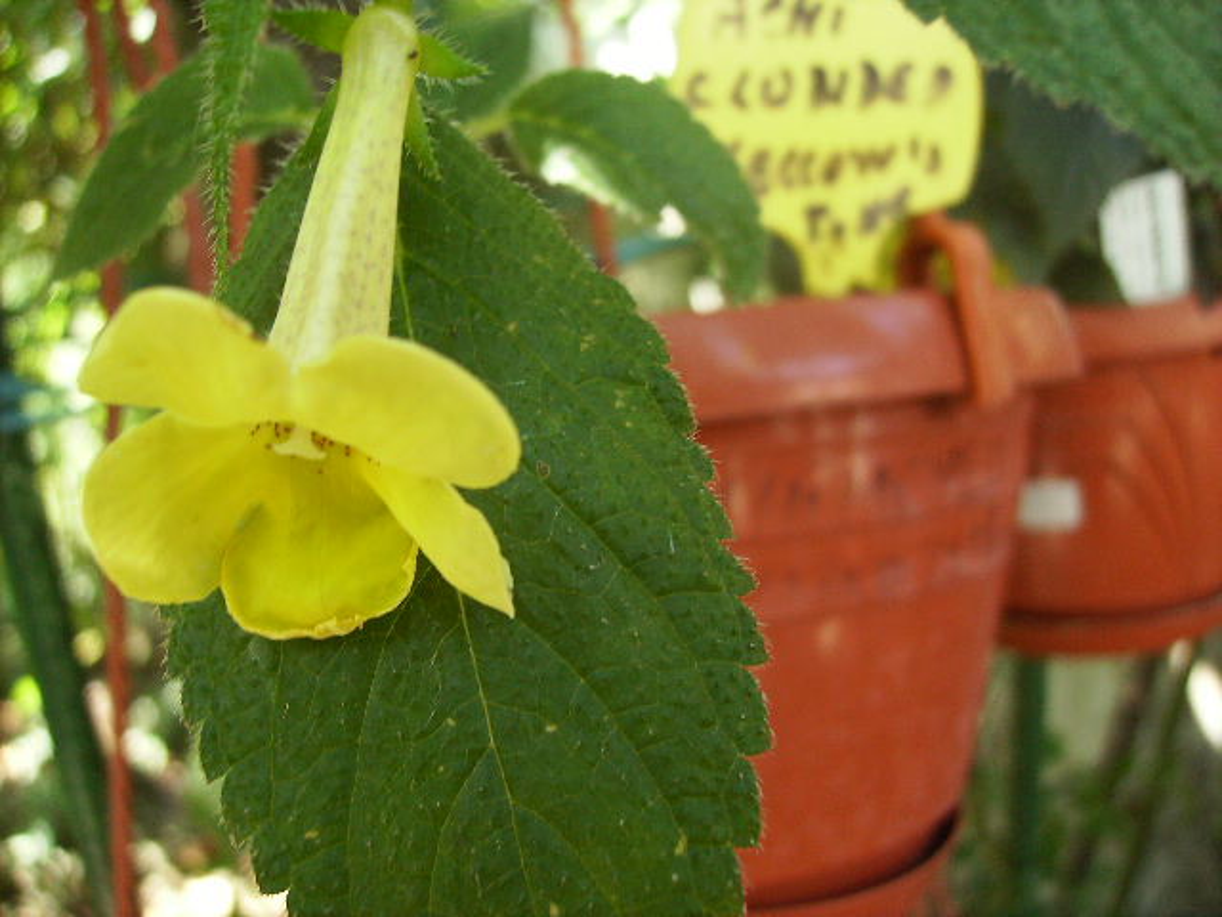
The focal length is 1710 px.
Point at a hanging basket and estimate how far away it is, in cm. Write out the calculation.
Position in the image: (871, 549)
Edges: (842, 910), (917, 222)
Span in the image = √((917 − 842)² + (910 − 222)²) = 692 px
Physical span ≈ 15.4 cm
Distance = focal length × physical span / span in the image = 1710 × 15.4 / 692 = 38.1 cm
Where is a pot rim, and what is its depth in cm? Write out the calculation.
Position in the image: (858, 350)
Edges: (674, 362), (1072, 335)
Span in the image = √((1072 − 674)² + (362 − 335)²) = 399 px
Physical span ≈ 8.6 cm
Distance = focal length × physical span / span in the image = 1710 × 8.6 / 399 = 36.9 cm
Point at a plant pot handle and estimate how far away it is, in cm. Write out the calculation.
Position in the image: (967, 300)
Edges: (930, 214), (1007, 400)
Span in the image = √((1007 − 930)² + (400 − 214)²) = 201 px
Physical span ≈ 4.5 cm
Distance = focal length × physical span / span in the image = 1710 × 4.5 / 201 = 38.3 cm
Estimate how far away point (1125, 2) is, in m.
0.299
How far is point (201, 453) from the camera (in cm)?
24.3
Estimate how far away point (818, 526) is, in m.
0.371
